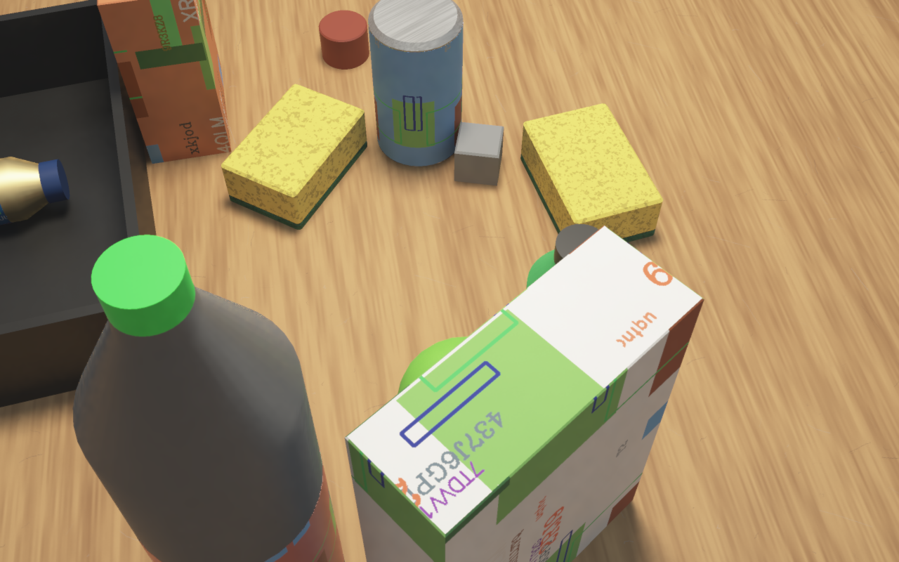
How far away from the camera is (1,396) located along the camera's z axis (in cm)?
64.1

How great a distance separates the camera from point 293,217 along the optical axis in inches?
28.56

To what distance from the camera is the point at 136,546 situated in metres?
0.594

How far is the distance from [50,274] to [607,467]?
1.397 feet

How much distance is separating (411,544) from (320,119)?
409 mm

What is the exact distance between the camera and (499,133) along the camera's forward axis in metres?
0.750

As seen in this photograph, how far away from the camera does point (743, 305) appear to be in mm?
697

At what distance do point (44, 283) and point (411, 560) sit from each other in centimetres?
39.6

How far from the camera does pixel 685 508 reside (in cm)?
60.9

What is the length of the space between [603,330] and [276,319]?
12.55 inches

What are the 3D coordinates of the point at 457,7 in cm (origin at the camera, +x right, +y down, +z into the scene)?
(0.6, -19.1, 70.1)

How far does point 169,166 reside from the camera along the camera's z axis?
0.774 m

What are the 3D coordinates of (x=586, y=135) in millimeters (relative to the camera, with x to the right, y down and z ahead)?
(100, -107, 739)

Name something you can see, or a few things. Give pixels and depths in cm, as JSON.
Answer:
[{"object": "sponge", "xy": [590, 173], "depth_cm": 71.7}, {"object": "can", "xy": [417, 79], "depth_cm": 69.7}]

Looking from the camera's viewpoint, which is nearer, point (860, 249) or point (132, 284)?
point (132, 284)

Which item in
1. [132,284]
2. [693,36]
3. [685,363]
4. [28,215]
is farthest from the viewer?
[693,36]

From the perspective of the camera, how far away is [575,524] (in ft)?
1.747

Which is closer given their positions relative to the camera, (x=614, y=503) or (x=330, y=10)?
(x=614, y=503)
